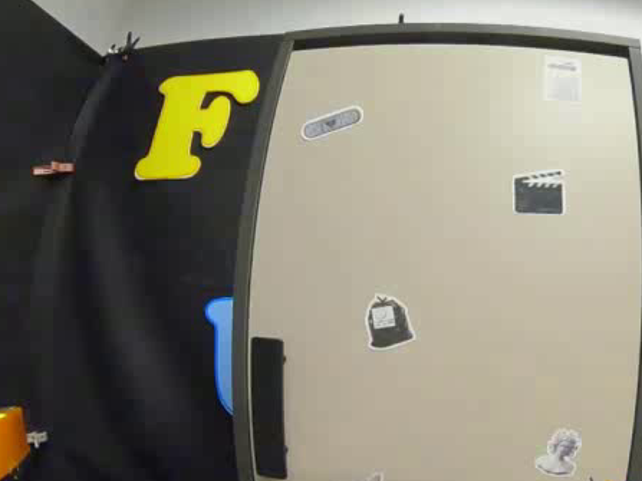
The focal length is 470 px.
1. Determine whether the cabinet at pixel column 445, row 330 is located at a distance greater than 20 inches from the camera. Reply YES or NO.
NO
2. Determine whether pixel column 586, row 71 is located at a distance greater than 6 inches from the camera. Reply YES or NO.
YES
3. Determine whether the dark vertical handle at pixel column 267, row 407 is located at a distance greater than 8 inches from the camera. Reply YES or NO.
YES
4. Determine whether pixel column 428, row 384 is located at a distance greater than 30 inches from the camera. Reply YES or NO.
NO
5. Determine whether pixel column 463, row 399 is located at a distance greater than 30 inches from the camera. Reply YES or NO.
NO
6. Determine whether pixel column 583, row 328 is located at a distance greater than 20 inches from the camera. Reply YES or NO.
NO
